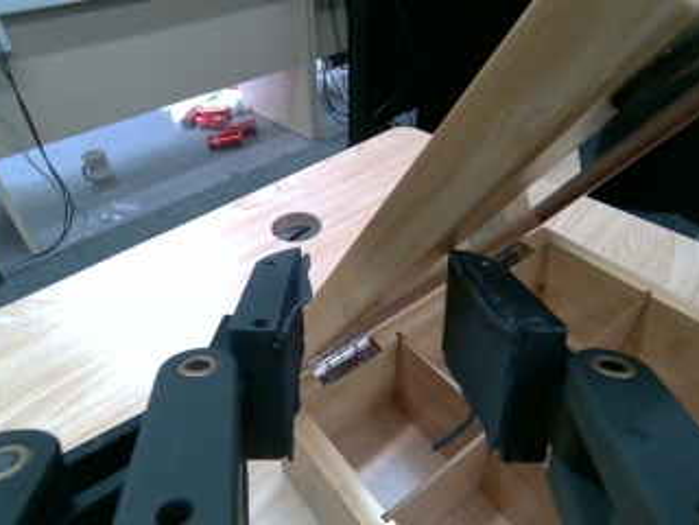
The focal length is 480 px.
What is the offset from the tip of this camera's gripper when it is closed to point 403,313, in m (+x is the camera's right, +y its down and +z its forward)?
(0.025, 0.022, 0.162)

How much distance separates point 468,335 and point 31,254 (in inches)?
68.87

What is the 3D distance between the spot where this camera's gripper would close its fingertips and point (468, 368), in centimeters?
3.2

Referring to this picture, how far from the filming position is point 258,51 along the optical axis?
5.744ft

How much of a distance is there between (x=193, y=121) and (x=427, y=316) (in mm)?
2221

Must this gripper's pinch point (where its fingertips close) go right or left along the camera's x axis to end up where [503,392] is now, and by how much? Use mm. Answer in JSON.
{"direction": "right", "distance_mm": 18}

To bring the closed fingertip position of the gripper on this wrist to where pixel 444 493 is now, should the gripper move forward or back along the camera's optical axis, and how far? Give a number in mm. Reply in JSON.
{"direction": "forward", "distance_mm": 114}

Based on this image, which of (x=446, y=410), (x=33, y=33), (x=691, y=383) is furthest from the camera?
(x=33, y=33)

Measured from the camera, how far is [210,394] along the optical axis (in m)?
0.061

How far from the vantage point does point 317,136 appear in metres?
2.104

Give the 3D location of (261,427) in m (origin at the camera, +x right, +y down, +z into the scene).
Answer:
(-0.014, 0.027, 0.076)

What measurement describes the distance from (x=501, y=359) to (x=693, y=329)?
0.262m

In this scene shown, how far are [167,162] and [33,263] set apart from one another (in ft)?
2.263

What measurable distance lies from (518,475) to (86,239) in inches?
64.90

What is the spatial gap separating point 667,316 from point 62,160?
88.93 inches

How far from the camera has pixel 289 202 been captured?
1.662 feet

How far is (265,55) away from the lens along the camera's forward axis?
178.2 centimetres

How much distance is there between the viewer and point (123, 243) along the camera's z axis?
1.529m

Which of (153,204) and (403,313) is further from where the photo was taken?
(153,204)

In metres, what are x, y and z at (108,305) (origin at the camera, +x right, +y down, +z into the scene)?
(-0.204, 0.036, 0.392)

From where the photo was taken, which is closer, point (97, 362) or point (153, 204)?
point (97, 362)

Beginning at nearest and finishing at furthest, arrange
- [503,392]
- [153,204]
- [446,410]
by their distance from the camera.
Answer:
[503,392]
[446,410]
[153,204]

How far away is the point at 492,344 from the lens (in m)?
0.078

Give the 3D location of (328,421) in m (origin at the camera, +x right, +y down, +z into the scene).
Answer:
(-0.012, 0.089, 0.265)

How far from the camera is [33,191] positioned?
1.795 meters

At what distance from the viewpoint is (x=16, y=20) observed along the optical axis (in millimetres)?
1178

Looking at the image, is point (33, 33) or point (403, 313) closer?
point (403, 313)
